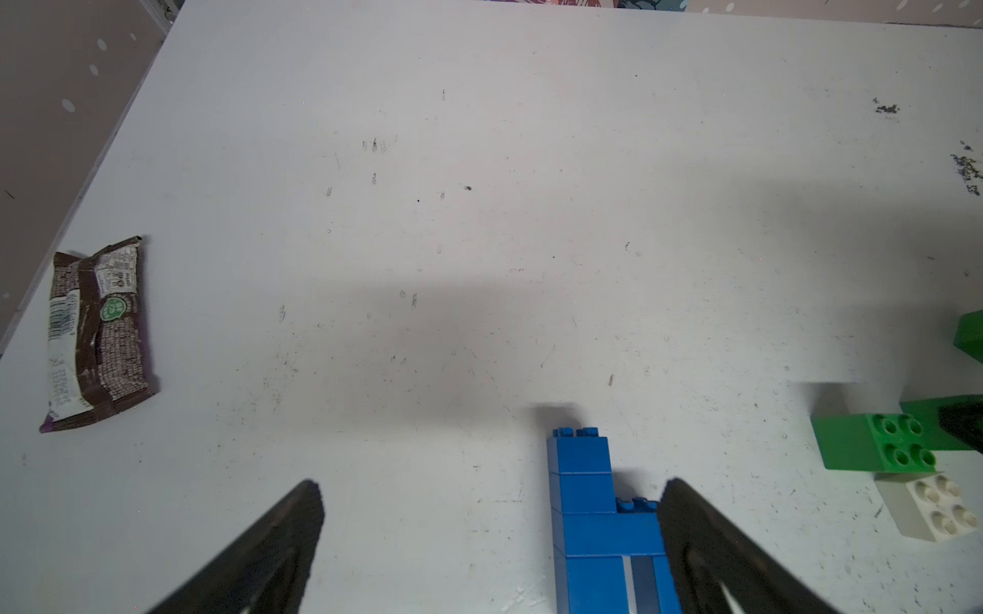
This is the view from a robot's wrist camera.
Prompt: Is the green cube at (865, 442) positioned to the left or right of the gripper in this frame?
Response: Right.

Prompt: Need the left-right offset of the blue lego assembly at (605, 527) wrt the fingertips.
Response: Right by 0.065 meters.

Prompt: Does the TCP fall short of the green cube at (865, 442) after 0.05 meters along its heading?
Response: Yes.

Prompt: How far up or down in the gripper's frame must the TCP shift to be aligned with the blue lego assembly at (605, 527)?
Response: Down by 0.105 meters.

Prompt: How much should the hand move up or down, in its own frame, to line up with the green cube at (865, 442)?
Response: Down by 0.084 meters.

